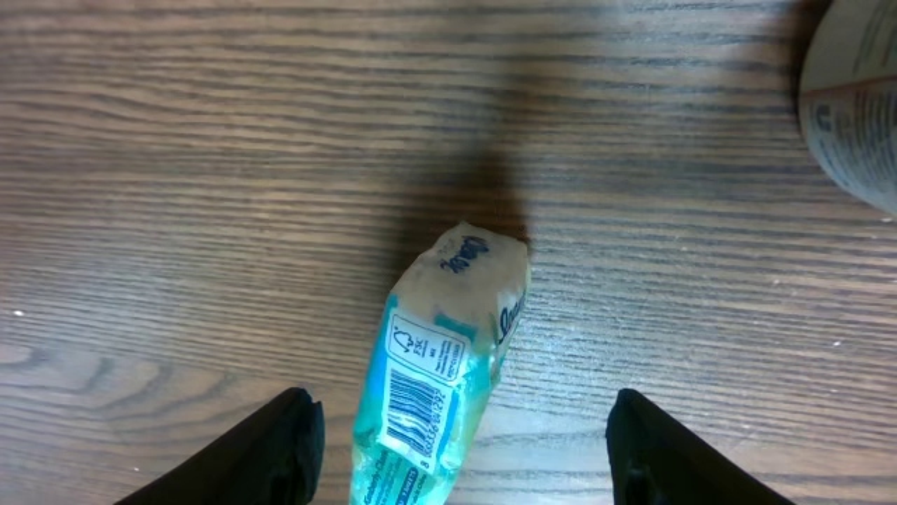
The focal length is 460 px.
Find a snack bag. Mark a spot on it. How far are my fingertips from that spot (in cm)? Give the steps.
Where the fingertips would meet: at (445, 414), depth ~ 9.5 cm
Snack bag: at (456, 300), depth ~ 9.8 cm
Forward = object depth - fingertip depth = 9.8 - 9.5 = 0.3 cm
Right of the fingertips ~ 0.2 cm
Down from the fingertips ~ -2.4 cm
Distance = sqrt(forward**2 + right**2 + down**2) = sqrt(0.3**2 + 0.2**2 + (-2.4)**2) = 2.4 cm
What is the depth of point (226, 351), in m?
0.181
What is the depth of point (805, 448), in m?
0.145
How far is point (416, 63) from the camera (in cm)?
12.5
